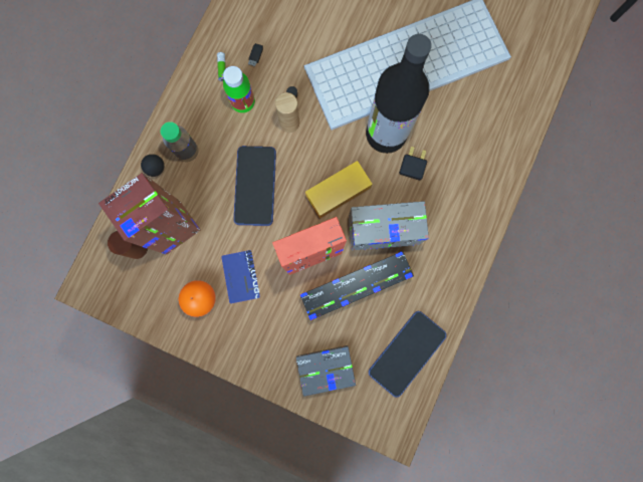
Prompt: In this picture, how far from the camera is pixel [466, 363]?
A: 81.9cm
B: 160.8cm
C: 315.9cm
D: 41.7cm
Response: B

Prompt: Which is the more faraway one, the cylinder at [125, 247] or the box at [149, 215]?
A: the cylinder
B: the box
Response: A

Prompt: depth of the phone at [407, 353]
A: 41.0cm
B: 333.7cm
C: 82.5cm
D: 165.9cm
Response: C

Prompt: how far away is pixel [410, 168] from the camera in this shot
A: 19.9cm
B: 86.0cm
C: 41.3cm
Response: B

Prompt: I'd like the distance from the camera to pixel [614, 356].
A: 54.2cm
B: 277.5cm
C: 93.5cm
D: 161.1cm
Response: D

Prompt: Depth estimate for pixel [384, 48], please.
A: 89.3cm
B: 192.2cm
Response: A

